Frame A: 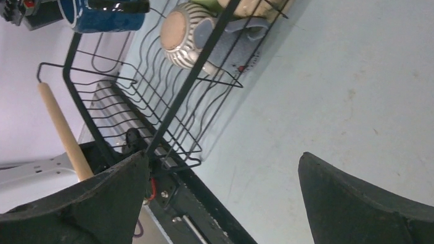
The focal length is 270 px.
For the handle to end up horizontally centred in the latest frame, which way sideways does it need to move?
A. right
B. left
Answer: A.
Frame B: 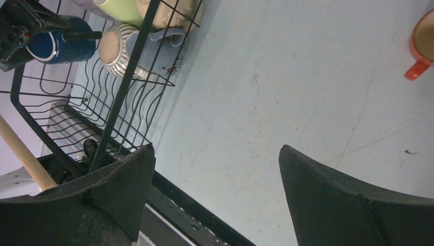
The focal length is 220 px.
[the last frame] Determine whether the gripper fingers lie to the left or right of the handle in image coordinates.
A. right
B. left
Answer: A.
